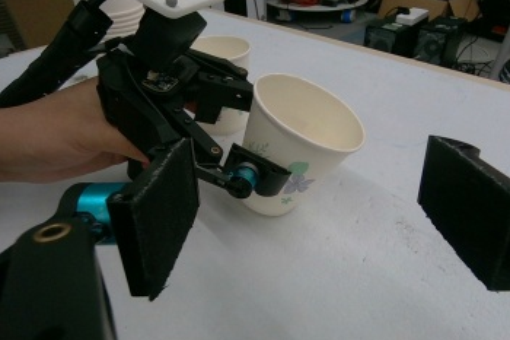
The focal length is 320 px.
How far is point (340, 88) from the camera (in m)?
0.401
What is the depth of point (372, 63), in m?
0.462
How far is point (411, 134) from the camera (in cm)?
32.1
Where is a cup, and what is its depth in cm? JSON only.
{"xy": [306, 126], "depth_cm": 23.9}
